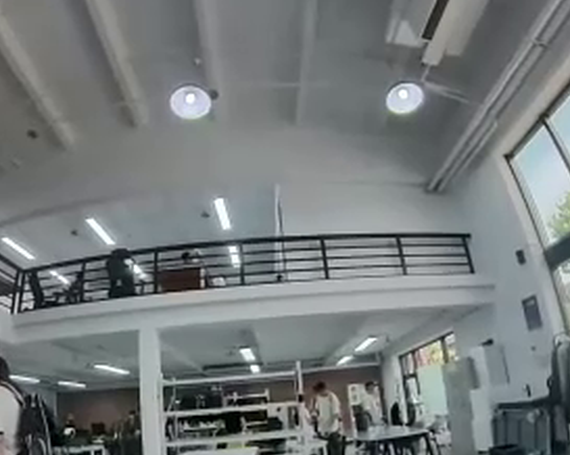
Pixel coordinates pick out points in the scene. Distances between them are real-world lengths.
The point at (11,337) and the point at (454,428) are 7.77 m apart.
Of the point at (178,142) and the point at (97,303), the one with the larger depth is the point at (178,142).
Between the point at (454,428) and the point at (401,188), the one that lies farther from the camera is the point at (401,188).
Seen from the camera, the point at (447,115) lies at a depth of 5.81 m.
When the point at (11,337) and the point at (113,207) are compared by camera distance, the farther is the point at (113,207).
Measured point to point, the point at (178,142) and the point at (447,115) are 4.99 m apart.
